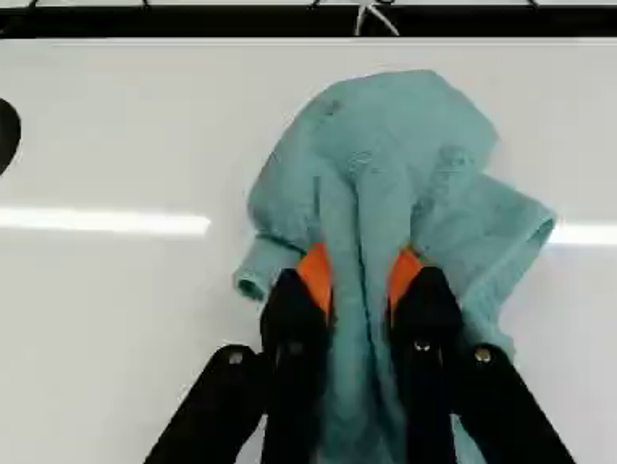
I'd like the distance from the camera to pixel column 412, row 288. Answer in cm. 13 cm
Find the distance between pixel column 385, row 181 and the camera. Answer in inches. 6 in
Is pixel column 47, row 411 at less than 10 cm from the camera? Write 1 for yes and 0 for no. 0
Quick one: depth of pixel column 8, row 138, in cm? 27 cm
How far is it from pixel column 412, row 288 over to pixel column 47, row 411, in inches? 7 in
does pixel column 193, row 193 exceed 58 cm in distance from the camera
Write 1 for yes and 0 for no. 0
